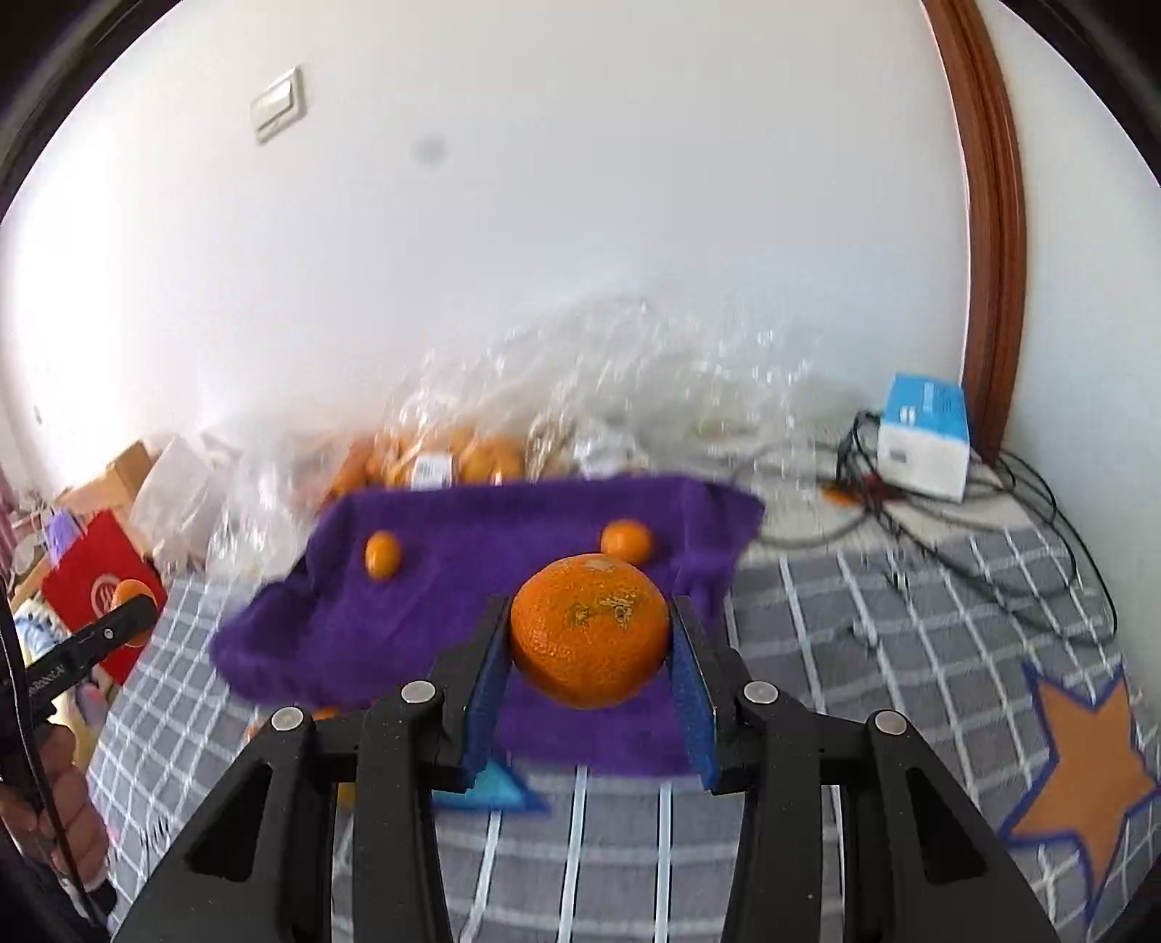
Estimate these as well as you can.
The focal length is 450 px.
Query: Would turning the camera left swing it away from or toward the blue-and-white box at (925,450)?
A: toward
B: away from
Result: B
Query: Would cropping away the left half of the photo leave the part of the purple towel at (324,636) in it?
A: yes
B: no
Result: B
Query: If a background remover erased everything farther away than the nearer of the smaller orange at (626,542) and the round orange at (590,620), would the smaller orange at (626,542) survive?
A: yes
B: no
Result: B
